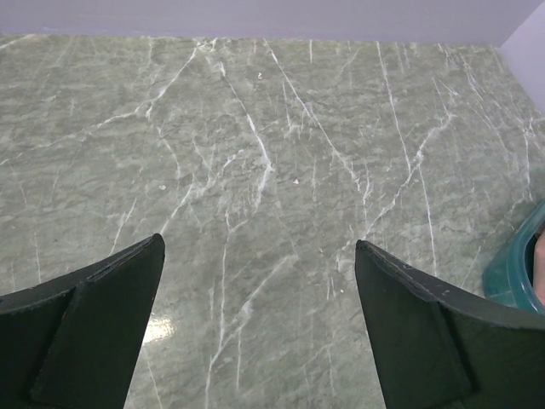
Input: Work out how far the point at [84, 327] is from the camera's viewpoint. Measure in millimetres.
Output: 88 millimetres.
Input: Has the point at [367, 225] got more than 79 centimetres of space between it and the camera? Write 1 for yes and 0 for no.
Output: 0
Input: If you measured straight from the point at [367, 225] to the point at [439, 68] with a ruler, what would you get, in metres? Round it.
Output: 0.43 metres.
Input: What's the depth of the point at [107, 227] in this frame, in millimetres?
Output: 377 millimetres.
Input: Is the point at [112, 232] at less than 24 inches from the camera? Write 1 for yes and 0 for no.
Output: 1
